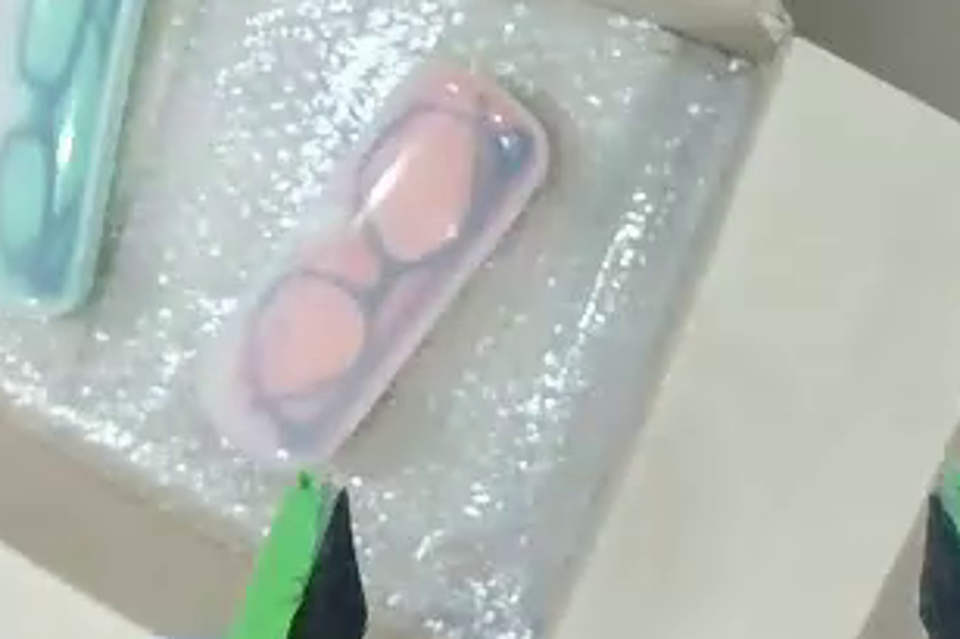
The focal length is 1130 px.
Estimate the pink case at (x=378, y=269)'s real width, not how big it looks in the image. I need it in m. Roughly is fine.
0.05 m.
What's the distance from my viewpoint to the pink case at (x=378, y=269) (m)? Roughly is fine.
0.43 m.
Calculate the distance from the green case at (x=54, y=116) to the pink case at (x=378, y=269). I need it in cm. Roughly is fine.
16 cm.
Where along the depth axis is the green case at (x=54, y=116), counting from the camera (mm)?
434 mm.
